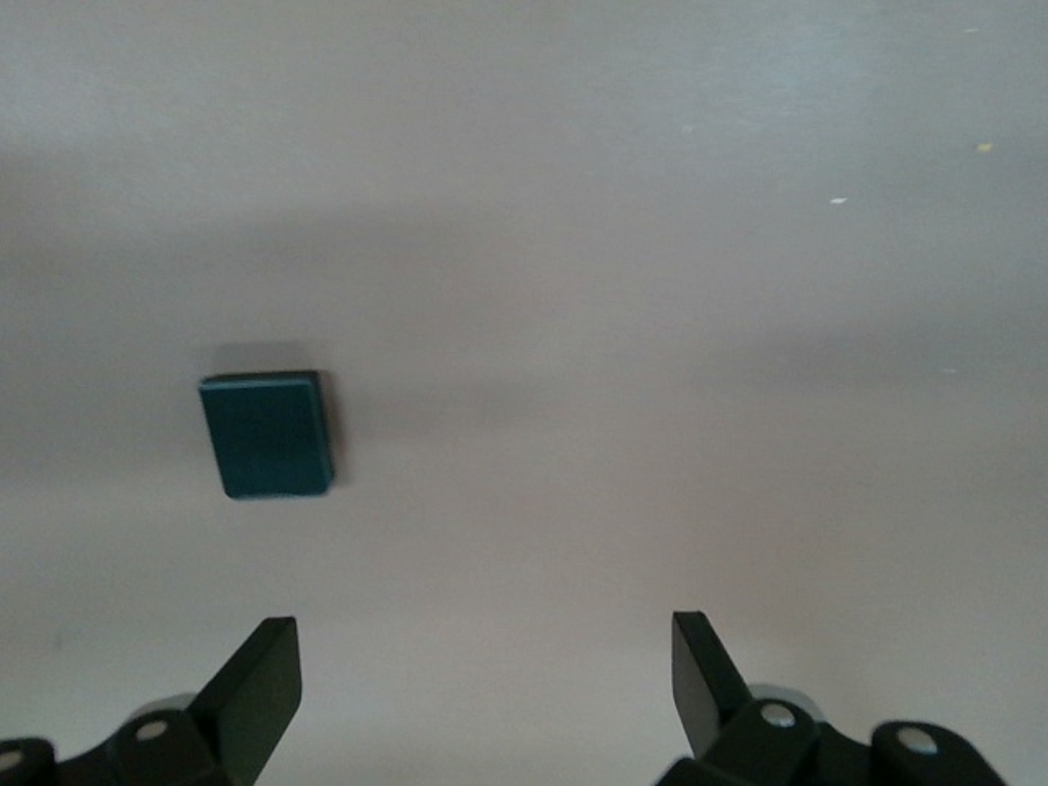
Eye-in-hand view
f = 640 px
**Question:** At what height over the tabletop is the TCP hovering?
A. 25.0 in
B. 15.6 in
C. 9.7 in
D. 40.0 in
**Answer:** C

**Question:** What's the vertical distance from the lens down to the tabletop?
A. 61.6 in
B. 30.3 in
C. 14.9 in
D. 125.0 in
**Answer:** C

